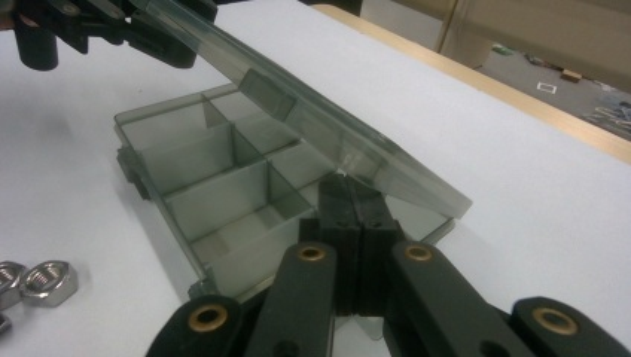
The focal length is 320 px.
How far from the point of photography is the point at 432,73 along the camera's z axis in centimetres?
40.3

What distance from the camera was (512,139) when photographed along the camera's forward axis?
1.028 ft

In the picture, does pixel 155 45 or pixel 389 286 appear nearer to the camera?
pixel 389 286

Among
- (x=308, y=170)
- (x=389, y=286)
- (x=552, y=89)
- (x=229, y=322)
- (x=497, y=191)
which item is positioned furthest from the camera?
(x=552, y=89)

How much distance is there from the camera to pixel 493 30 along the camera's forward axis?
4.553 ft

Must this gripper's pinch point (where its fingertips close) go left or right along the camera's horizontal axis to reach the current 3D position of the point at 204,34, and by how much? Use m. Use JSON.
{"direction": "left", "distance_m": 0.057}

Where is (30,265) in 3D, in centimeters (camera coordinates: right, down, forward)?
(-16.2, 4.9, 18.3)

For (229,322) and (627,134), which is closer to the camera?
(229,322)

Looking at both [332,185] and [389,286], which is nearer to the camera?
[389,286]

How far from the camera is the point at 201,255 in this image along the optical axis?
0.643 ft

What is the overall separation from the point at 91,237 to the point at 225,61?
15.3cm

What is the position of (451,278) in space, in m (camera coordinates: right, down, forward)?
(0.027, 0.019, 0.063)

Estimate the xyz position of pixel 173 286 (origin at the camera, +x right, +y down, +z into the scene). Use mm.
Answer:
(-79, 60, 181)

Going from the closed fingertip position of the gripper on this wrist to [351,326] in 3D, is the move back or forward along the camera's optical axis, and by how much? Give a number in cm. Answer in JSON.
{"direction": "forward", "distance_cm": 6.1}

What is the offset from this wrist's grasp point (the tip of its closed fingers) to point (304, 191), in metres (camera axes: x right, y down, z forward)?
(-0.016, 0.000, 0.126)

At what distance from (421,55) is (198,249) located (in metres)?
0.44

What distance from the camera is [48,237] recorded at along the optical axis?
19.7 centimetres

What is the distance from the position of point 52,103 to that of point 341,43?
13.43 inches

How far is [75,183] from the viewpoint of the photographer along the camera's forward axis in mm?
229

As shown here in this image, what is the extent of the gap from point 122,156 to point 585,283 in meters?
0.30

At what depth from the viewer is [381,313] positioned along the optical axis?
7.8 cm

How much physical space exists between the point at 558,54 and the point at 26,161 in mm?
1594

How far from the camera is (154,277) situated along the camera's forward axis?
18.4 cm

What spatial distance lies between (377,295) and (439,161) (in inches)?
8.97

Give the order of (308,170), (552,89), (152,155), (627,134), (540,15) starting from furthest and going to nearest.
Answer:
(552,89) > (627,134) > (540,15) > (308,170) > (152,155)

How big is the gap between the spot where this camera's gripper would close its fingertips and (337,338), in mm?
93

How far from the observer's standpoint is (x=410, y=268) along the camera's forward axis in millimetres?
66
